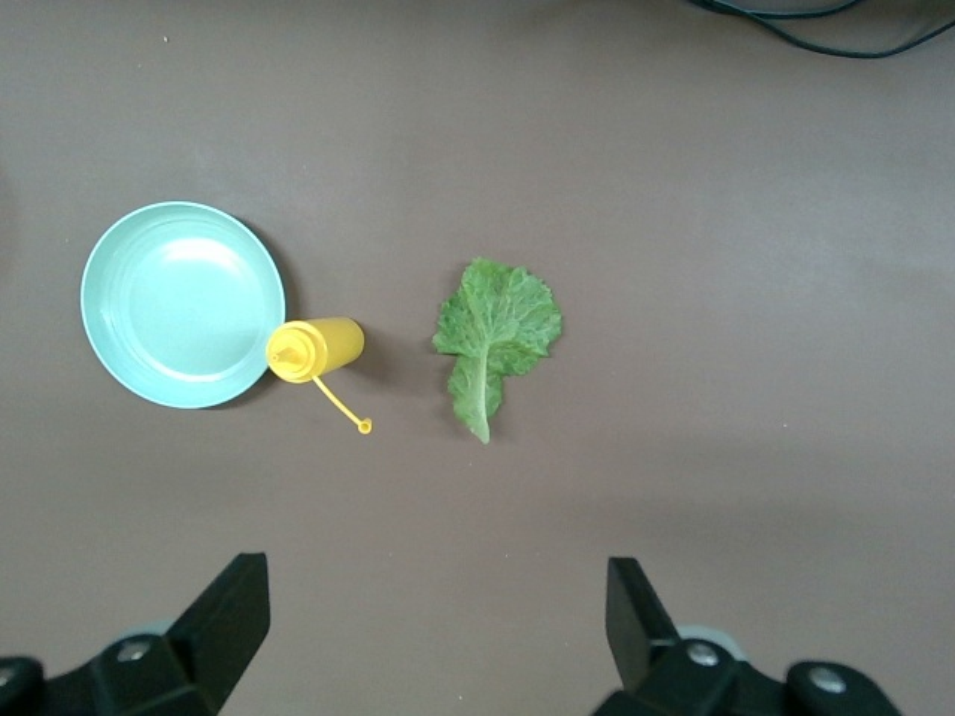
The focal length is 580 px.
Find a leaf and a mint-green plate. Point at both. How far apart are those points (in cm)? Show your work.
Leaf: at (499, 321), depth ≈ 55.3 cm
Mint-green plate: at (181, 294), depth ≈ 56.8 cm
Offset across the image ≈ 31.5 cm
Depth offset = 56.8 - 55.3 = 1.5 cm
Straight-line distance = sqrt(offset across the image^2 + depth offset^2) = sqrt(31.5^2 + 1.5^2) = 31.5 cm
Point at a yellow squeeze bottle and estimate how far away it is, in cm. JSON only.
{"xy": [306, 349], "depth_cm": 42.6}
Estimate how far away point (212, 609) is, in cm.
12.1
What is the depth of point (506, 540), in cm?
59.8
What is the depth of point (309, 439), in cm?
59.0
